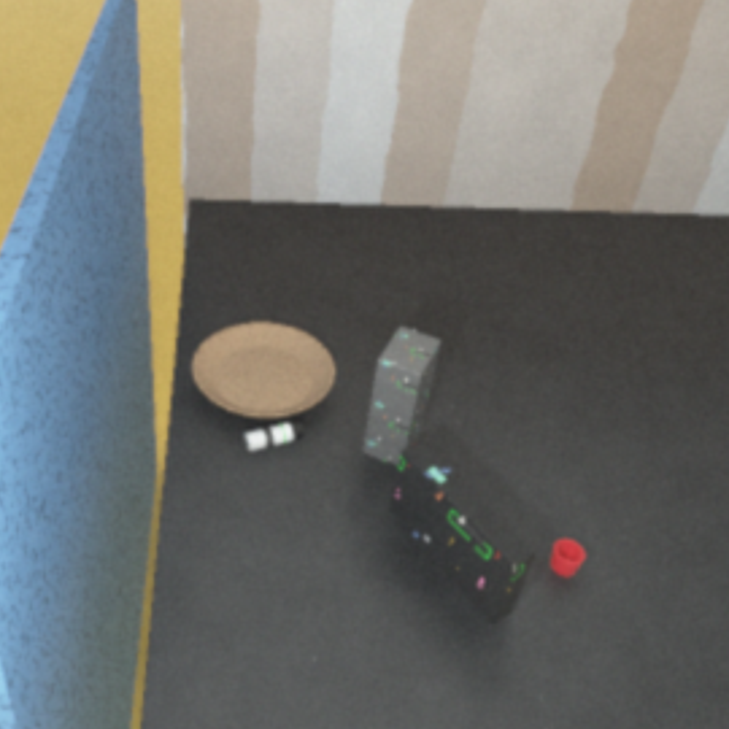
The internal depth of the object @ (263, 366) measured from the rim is 19 mm.
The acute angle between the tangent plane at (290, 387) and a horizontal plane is 1 degree.
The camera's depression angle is 40 degrees.
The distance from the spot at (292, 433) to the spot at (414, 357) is 182 mm.
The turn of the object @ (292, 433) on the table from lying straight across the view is 26 degrees.
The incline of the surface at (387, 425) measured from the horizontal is 90 degrees.
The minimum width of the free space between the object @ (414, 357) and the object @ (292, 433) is 73 mm.
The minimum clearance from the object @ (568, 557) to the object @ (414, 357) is 189 mm.
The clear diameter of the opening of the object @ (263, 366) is 176 mm.
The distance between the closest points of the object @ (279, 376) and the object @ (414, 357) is 72 mm.
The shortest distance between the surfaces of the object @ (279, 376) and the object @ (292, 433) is 10 mm.
